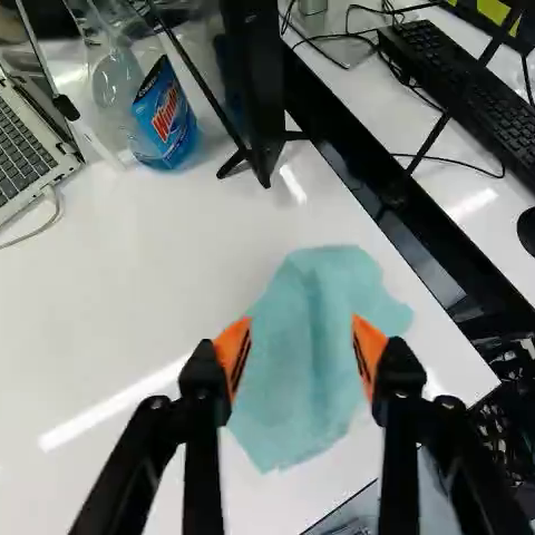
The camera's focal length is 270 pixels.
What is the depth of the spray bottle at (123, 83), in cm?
31.8
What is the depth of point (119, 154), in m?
0.413
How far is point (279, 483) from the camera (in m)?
0.272
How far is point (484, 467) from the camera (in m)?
0.090
